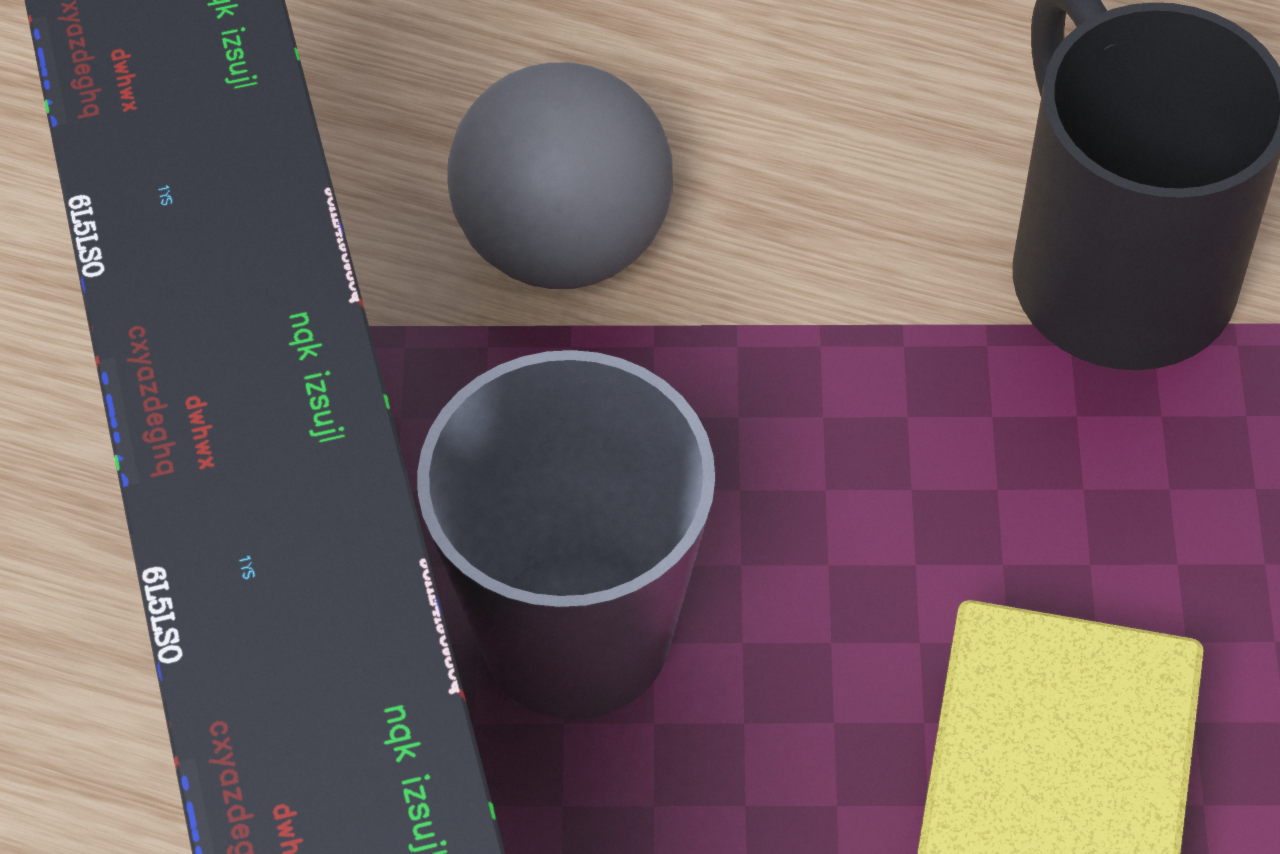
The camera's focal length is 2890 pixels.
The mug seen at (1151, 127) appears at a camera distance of 858 millimetres.
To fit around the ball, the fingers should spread 65 millimetres.
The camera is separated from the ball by 820 millimetres.
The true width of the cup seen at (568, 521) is 72 millimetres.
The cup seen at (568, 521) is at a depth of 806 millimetres.
